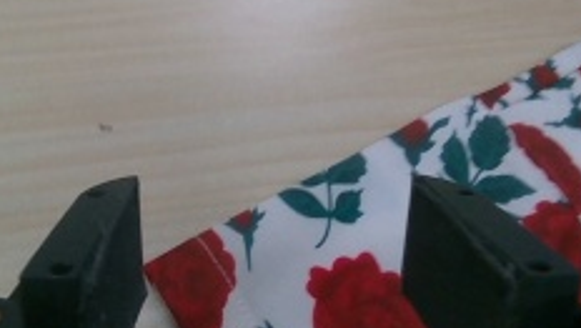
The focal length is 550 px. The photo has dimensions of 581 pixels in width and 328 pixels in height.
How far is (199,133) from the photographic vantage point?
0.564ft

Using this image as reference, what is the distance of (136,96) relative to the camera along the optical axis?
0.176 m

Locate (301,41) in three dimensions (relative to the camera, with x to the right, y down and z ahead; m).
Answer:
(0.003, -0.046, 0.206)

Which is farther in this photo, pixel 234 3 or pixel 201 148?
pixel 234 3

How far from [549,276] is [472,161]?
4.57 inches

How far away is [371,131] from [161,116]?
7.0 cm

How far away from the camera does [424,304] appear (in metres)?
0.099

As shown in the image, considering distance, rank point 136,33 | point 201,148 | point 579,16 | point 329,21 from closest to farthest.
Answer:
1. point 201,148
2. point 136,33
3. point 329,21
4. point 579,16

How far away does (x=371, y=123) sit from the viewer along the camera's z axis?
18.9 cm

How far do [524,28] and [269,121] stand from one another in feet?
0.399

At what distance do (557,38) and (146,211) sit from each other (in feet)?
0.593

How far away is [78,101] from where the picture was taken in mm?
171

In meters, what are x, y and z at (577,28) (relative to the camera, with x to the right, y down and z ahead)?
(0.117, -0.055, 0.241)

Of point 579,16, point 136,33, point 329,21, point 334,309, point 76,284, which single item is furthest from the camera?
point 579,16

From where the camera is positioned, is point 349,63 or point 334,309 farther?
point 349,63

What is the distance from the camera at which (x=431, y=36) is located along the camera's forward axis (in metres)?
0.222

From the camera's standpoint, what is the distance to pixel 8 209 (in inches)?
5.67

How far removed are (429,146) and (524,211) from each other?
3.5cm

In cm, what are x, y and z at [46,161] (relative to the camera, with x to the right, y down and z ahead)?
(-7.3, -0.1, 15.5)

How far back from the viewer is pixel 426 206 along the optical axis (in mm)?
98

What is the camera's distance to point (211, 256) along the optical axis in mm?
147

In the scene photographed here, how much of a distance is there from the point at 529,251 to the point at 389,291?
0.078 meters

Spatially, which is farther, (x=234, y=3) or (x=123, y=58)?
(x=234, y=3)
